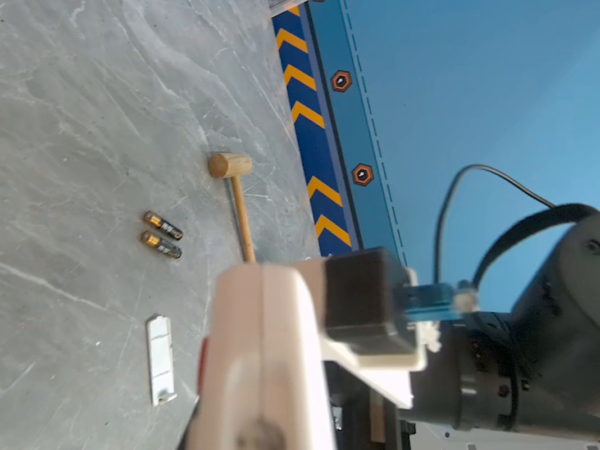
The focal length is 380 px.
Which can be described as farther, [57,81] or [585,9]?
[585,9]

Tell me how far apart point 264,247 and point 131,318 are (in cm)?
26.6

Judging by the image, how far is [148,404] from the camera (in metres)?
0.288

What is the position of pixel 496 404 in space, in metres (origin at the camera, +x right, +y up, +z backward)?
(0.097, -0.083, -0.210)

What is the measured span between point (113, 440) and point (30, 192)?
0.543ft

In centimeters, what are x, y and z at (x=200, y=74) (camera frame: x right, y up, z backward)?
(-12.7, 17.8, -45.3)

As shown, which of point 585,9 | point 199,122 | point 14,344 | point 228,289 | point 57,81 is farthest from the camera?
point 585,9

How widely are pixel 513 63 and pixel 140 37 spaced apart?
67.0 centimetres

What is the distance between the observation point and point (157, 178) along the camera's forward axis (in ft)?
1.116

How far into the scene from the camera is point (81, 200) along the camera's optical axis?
0.256m

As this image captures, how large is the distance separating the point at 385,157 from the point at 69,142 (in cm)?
65.6

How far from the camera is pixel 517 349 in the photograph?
0.202 meters

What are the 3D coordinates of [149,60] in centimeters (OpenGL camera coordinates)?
(-15.4, 15.6, -35.8)

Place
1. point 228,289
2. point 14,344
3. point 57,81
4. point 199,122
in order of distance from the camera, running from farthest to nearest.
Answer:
point 199,122 > point 57,81 > point 14,344 > point 228,289

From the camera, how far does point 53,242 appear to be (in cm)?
23.1

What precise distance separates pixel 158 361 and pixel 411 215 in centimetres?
61.5

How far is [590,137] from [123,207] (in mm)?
767

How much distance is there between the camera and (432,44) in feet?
2.504

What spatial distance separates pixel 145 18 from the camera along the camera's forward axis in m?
0.364

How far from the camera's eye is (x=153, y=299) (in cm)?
31.0

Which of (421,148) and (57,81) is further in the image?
(421,148)

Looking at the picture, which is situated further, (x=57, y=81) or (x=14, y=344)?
(x=57, y=81)

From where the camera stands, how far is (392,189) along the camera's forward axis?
810 millimetres
